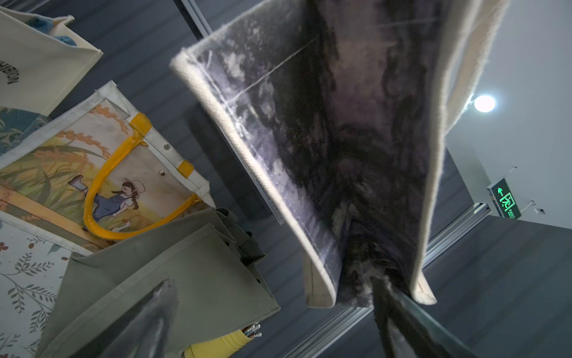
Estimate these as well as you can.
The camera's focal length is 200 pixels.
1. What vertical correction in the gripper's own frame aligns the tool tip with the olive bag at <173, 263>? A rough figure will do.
Move 15 centimeters down.
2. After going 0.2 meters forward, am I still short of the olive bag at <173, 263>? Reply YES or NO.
NO
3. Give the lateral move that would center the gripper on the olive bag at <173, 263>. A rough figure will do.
That's 16 centimeters to the left.
